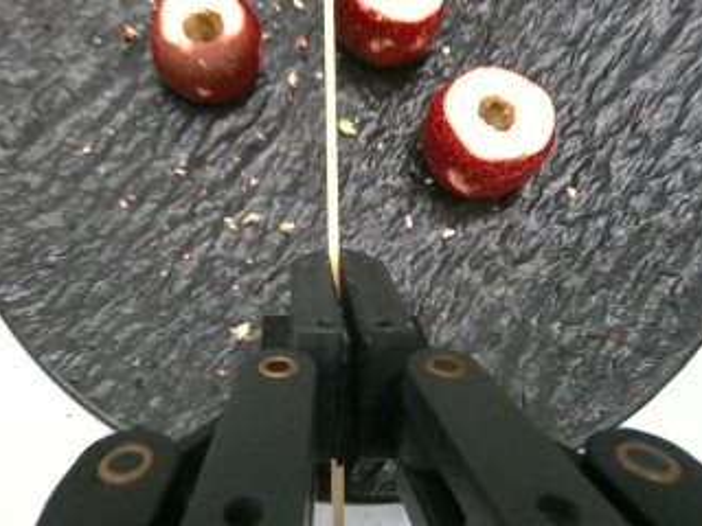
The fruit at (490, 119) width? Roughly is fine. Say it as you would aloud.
Thirty millimetres.

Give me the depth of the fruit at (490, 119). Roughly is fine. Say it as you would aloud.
One hundred seventeen millimetres.

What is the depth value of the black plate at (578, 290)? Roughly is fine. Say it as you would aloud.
One hundred fifteen millimetres.

